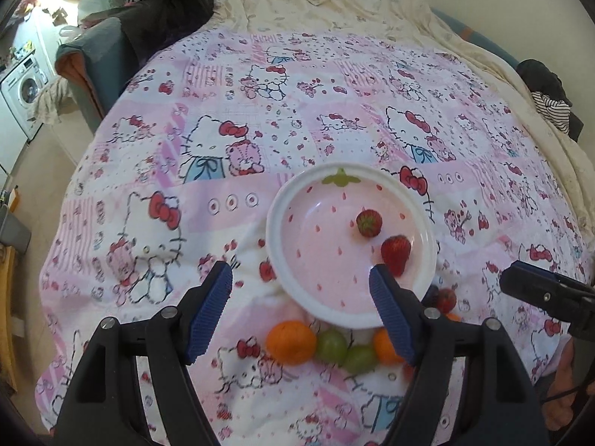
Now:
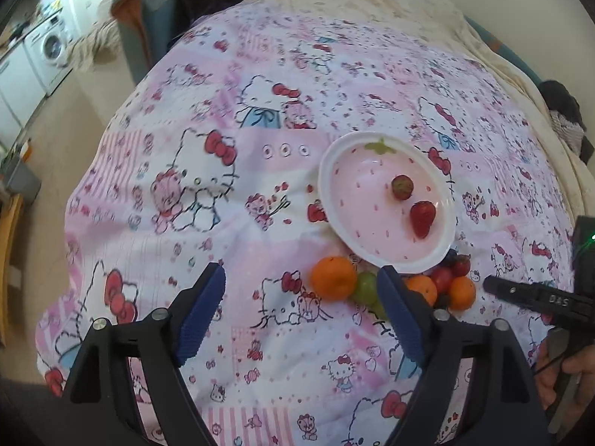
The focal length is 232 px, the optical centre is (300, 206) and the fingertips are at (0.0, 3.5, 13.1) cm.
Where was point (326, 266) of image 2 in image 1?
[278, 335]
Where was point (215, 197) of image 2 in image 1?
[167, 263]
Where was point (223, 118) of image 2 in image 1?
[166, 175]
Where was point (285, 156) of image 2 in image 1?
[232, 209]
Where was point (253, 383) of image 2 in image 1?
[228, 439]
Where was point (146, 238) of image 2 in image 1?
[109, 310]
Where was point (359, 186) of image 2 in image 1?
[319, 229]
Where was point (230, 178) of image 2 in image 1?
[177, 242]
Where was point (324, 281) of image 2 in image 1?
[278, 349]
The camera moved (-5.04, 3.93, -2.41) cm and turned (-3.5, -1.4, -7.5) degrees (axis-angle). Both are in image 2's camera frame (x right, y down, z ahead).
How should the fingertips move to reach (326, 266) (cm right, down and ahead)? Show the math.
In image 1: (278, 335)
Lens distortion: too large to triangulate
Estimated depth ≈ 20.0 cm
Right of the camera ≈ 2.3 cm
Down from the camera ≈ 5.4 cm
From the fingertips = (right, down, depth) − fingertips = (2.3, 5.4, 20.0) − (0.0, 3.5, 13.1) = (2.3, 1.9, 6.9) cm
Between the fingers? no
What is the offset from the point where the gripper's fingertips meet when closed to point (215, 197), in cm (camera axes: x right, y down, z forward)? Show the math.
In image 1: (167, 263)
Lens distortion: too large to triangulate
Estimated depth ≈ 24.4 cm
Right of the camera ≈ -9.3 cm
Down from the camera ≈ -0.9 cm
From the fingertips = (right, down, depth) − fingertips = (-9.3, -0.9, 24.4) − (0.0, 3.5, 13.1) = (-9.3, -4.4, 11.3) cm
Between the fingers? no
